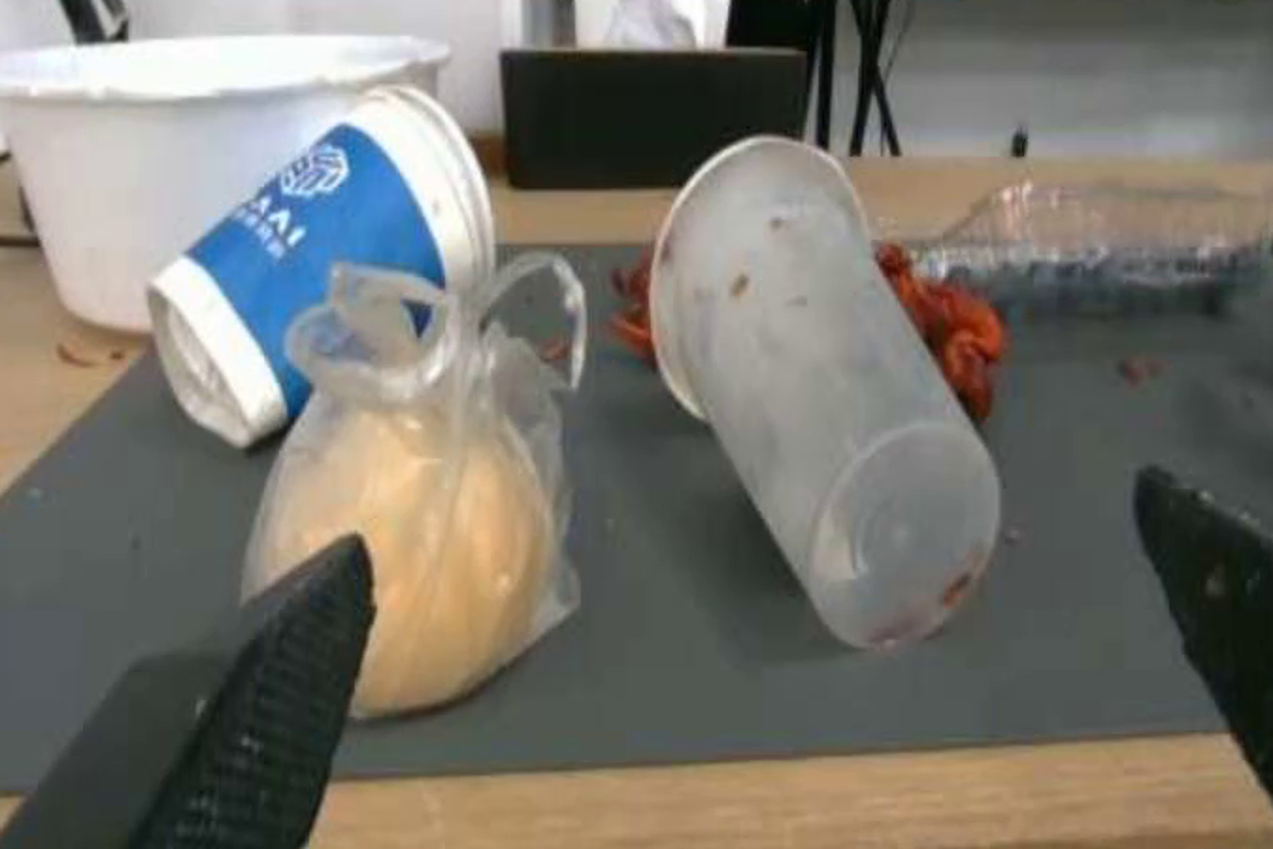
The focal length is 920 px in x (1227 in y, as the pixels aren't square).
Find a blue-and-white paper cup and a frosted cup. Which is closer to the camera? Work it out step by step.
Blue-and-white paper cup: pixel (306, 244), depth: about 35.7 cm
Frosted cup: pixel (821, 387), depth: about 25.5 cm
Comparison: 25.5 < 35.7
Closer: frosted cup
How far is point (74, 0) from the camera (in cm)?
60.1
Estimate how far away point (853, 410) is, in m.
0.245
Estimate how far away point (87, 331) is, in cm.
44.9
